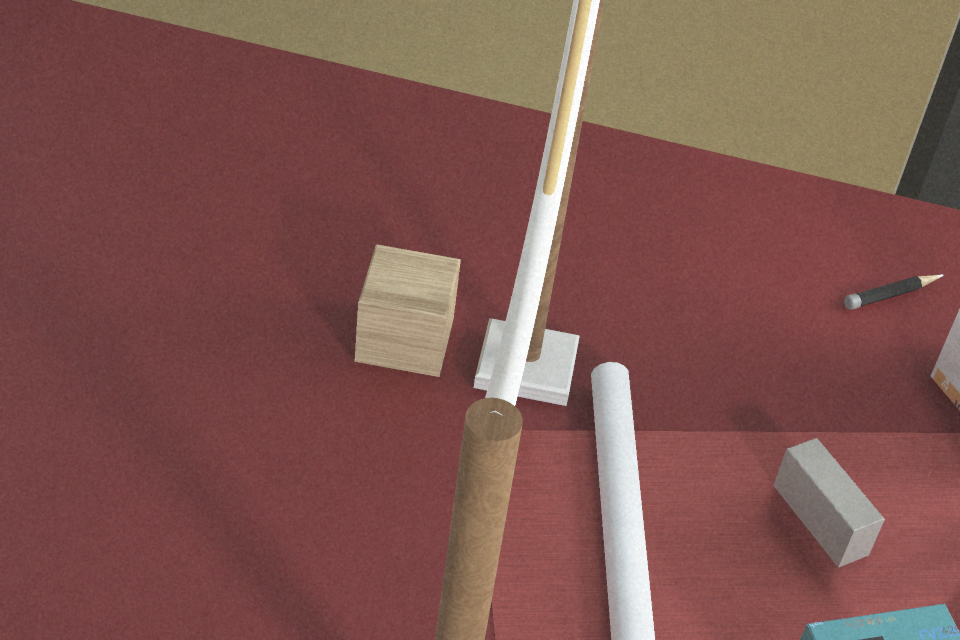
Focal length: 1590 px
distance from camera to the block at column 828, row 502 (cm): 95.5
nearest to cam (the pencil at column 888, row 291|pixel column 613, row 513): pixel column 613, row 513
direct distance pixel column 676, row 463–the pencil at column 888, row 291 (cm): 23.6
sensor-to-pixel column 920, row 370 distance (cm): 109.5
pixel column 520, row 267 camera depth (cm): 75.6
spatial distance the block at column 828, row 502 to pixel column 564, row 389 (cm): 18.2
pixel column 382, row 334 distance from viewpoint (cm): 102.5
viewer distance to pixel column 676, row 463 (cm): 101.2
